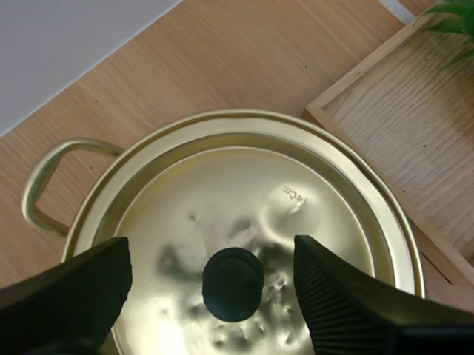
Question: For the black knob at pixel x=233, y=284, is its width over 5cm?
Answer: No

